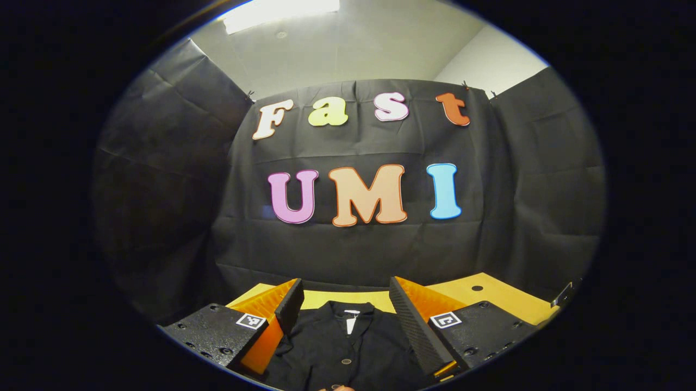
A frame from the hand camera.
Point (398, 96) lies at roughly 75.4 cm from the camera.
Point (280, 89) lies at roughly 157.7 cm from the camera.
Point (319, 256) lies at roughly 75.5 cm from the camera.
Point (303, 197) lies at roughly 80.1 cm from the camera.
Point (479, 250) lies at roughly 60.8 cm from the camera.
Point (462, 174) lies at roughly 66.4 cm from the camera.
